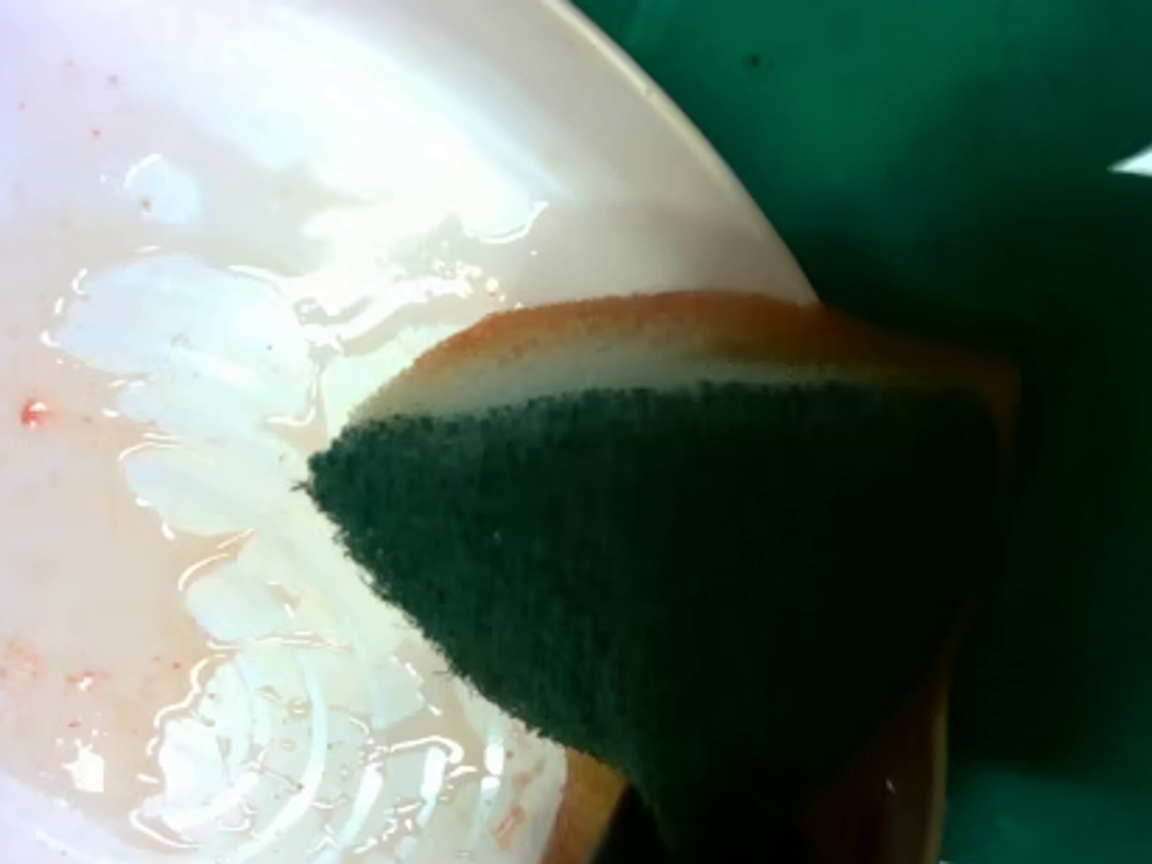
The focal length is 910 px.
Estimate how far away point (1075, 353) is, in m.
0.09
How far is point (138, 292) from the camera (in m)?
0.10
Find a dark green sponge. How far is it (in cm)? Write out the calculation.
Position in the image: (672, 560)
Edges: (649, 390), (672, 840)
Span in pixels = sqrt((672 - 649)**2 + (840 - 390)**2) = 451 px
Physical span ~ 3.8 cm
Depth = focal length * physical span / span in pixels = 910 * 3.8 / 451 = 7.7 cm
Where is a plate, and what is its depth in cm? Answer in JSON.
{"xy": [177, 795], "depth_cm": 10.9}
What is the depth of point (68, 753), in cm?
10.8
